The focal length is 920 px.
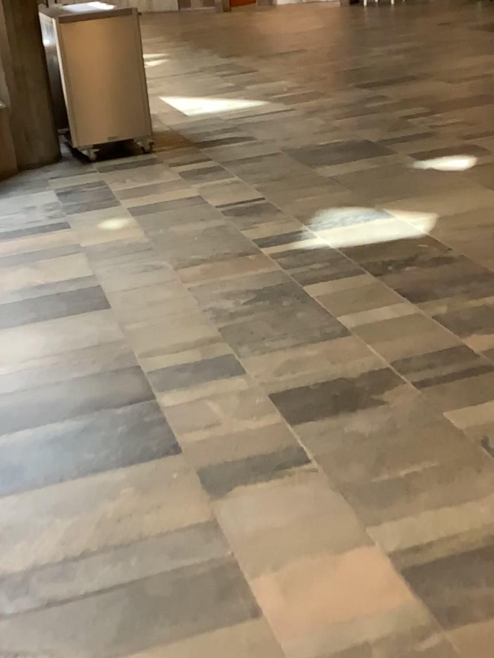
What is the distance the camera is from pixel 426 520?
240cm

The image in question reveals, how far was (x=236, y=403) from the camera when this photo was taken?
9.93 feet

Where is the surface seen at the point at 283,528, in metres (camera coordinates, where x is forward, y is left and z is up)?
(2.41, -0.09, -0.50)

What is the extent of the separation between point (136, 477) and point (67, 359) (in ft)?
2.81

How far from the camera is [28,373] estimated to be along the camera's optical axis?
3.33 metres

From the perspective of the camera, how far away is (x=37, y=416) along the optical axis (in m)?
3.04

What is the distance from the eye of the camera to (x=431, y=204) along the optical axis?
15.4 feet

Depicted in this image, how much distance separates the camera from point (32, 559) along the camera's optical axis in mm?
2369

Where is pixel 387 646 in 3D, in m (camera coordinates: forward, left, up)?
(2.04, -0.29, -0.66)

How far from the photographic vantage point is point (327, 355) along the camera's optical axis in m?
3.28

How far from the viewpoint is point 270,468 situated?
267 cm

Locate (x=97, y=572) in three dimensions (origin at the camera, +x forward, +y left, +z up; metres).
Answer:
(2.31, 0.37, -0.60)

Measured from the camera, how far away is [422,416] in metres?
2.86
